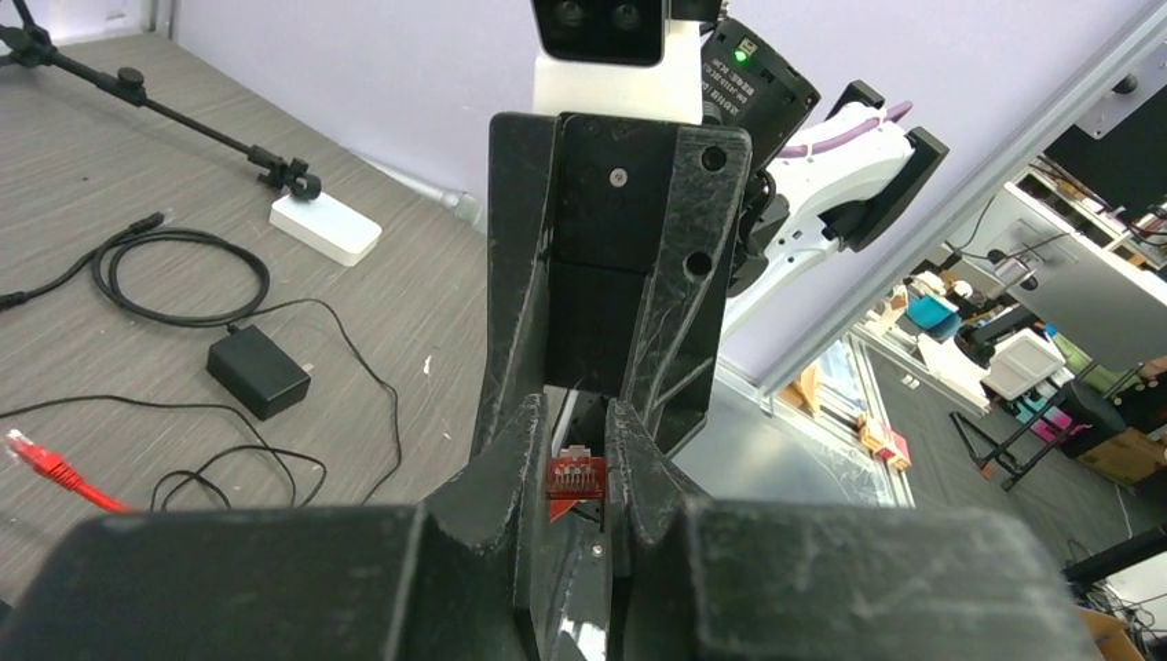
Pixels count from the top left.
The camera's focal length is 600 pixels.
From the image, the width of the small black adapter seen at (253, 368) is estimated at 51 millimeters.
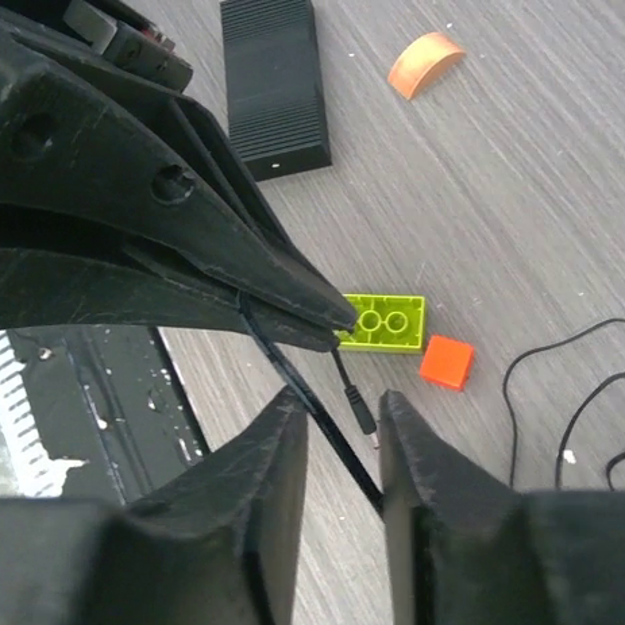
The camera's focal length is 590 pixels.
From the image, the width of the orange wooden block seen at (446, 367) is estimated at 26 millimeters.
